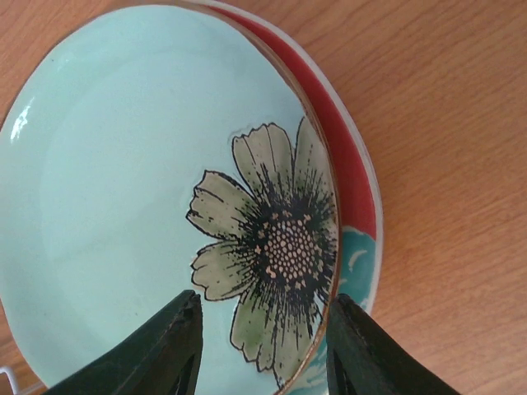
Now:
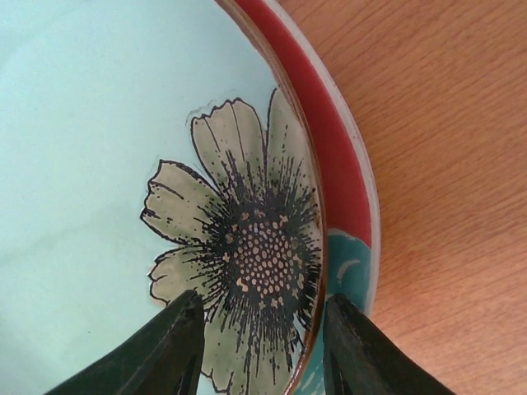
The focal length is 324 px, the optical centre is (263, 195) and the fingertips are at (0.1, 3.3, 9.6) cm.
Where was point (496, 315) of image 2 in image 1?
[479, 301]
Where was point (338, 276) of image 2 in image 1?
[350, 264]
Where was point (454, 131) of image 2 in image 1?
[443, 151]
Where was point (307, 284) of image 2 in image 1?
[326, 267]
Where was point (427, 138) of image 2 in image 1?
[422, 156]
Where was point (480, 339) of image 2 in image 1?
[466, 321]
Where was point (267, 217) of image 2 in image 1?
[293, 217]
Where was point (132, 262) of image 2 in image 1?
[177, 255]
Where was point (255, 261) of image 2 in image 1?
[282, 252]
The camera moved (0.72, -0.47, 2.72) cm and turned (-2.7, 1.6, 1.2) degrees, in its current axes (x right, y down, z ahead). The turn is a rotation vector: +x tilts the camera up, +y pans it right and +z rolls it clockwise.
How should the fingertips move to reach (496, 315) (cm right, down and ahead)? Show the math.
Same point in image 1: (479, 301)
Lens distortion: small
Corrected for the turn = (479, 301) rotated by (2.7, -1.6, -1.2) degrees = (465, 278)
Shift in y = 278 - 315 = -37 px
Pixels from centre = 278 - 195 = 83 px
Depth = (focal length * move down - pixels from centre * move ahead) / shift = (324 * (-0.47) - 83 * 2.72) / (-37) = (-152.28 - 225.76) / (-37) = -378.04 / (-37) = 10.2 cm
Right of the camera: about 7.5 cm
Down from the camera: about 3.8 cm
From the fingertips = (right, down, depth) - fingertips = (7.5, 3.8, 10.2) - (0.1, 3.3, 9.6) = (7.4, 0.5, 0.6) cm
Between the fingers? no
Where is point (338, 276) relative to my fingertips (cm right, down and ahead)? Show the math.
Same point in image 1: (350, 264)
Lens distortion: small
Corrected for the turn = (350, 264) rotated by (2.7, -1.6, -1.2) degrees = (341, 246)
Shift in y = 246 - 276 = -30 px
Pixels from centre = 246 - 195 = 51 px
Depth = (focal length * move down - pixels from centre * move ahead) / shift = (324 * (-0.47) - 51 * 2.72) / (-30) = (-152.28 - 138.72) / (-30) = -291 / (-30) = 9.7 cm
Right of the camera = (x - centre x) * depth / focal length = (338 - 263) * 9.7 / 324 = 2.2 cm
Down from the camera = (y - centre y) * depth / focal length = (276 - 195) * 9.7 / 324 = 2.4 cm
From the fingertips = (right, down, depth) - fingertips = (2.2, 2.4, 9.7) - (0.1, 3.3, 9.6) = (2.1, -0.9, 0.1) cm
Between the fingers? maybe
